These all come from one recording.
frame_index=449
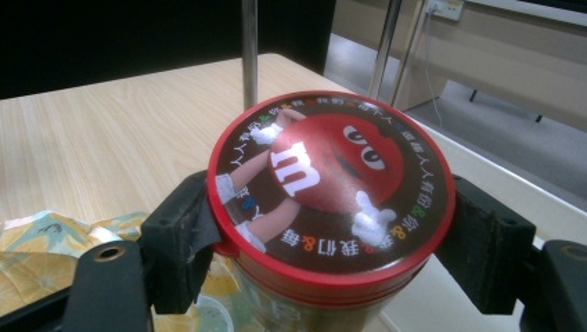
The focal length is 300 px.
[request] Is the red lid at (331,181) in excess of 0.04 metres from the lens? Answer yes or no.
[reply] Yes
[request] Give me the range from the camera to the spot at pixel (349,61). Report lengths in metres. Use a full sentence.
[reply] The estimated depth of the spot at pixel (349,61) from the camera is 2.474 metres.
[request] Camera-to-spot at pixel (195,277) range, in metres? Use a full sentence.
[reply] The camera sees the spot at pixel (195,277) at a depth of 0.075 metres.
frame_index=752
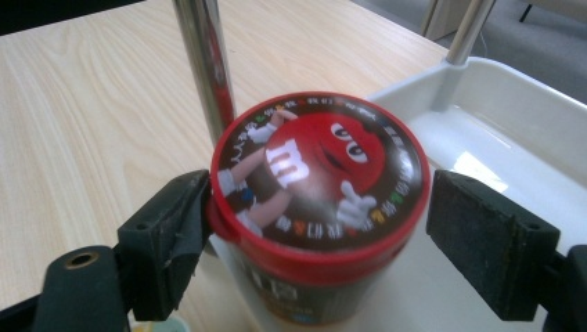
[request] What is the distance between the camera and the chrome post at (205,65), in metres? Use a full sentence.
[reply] In camera coordinates, the chrome post at (205,65) has a depth of 0.092 metres.
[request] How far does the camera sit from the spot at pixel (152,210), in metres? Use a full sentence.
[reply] The depth of the spot at pixel (152,210) is 0.069 metres.
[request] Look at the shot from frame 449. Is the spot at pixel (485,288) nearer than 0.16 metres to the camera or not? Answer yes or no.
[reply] Yes
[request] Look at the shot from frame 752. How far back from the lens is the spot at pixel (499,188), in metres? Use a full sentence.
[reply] The spot at pixel (499,188) lies at roughly 0.178 metres from the camera.
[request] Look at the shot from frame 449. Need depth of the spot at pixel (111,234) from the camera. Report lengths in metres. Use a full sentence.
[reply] The spot at pixel (111,234) has a depth from the camera of 0.186 metres.
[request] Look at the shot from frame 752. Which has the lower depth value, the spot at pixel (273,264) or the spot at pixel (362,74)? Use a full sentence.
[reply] From the camera's viewpoint, the closer of the spot at pixel (273,264) and the spot at pixel (362,74) is the spot at pixel (273,264).
